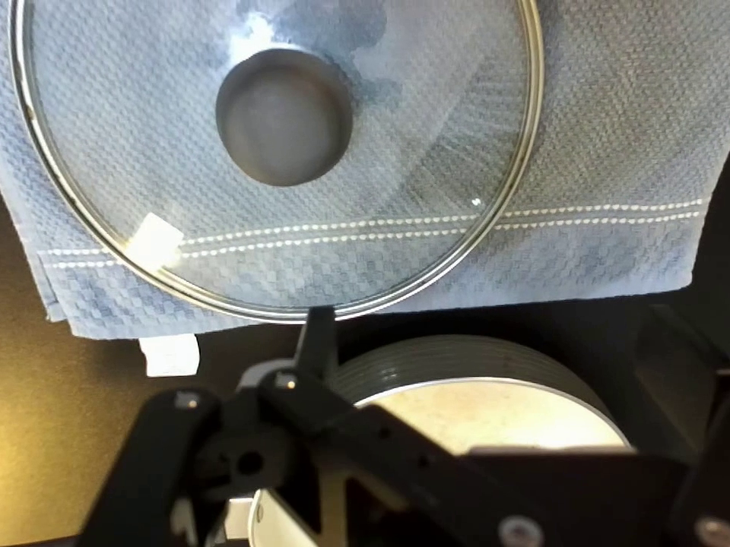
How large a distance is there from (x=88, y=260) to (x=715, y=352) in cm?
32.1

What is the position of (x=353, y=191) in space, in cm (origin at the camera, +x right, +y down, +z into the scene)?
(-0.6, -4.8, 32.2)

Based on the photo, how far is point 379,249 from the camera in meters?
0.342

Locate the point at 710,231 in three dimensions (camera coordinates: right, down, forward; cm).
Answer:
(22.3, -2.7, 35.2)

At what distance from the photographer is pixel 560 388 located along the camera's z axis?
0.327 meters

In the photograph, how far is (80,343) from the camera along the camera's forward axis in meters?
0.371

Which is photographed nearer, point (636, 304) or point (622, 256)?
point (622, 256)

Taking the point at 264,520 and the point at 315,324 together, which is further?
the point at 264,520

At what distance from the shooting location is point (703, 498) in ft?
0.238

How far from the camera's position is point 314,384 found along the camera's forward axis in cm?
11.5

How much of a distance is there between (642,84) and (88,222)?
0.318 metres

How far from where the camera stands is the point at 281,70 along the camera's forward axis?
0.806ft

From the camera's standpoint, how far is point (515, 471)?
0.091m

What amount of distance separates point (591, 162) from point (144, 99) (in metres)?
0.248

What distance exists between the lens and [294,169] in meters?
0.255

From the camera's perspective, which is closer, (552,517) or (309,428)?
(552,517)

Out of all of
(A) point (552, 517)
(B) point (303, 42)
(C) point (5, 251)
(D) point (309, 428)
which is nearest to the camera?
(A) point (552, 517)

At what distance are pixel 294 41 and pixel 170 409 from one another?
0.743ft

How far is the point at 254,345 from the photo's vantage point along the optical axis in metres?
0.377

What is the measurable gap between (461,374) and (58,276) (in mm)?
245

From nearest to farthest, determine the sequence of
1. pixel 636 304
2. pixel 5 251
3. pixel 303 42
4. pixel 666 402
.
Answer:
1. pixel 666 402
2. pixel 303 42
3. pixel 5 251
4. pixel 636 304

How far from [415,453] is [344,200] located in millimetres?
248

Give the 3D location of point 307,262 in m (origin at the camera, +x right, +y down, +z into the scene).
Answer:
(-0.035, -0.007, 0.344)
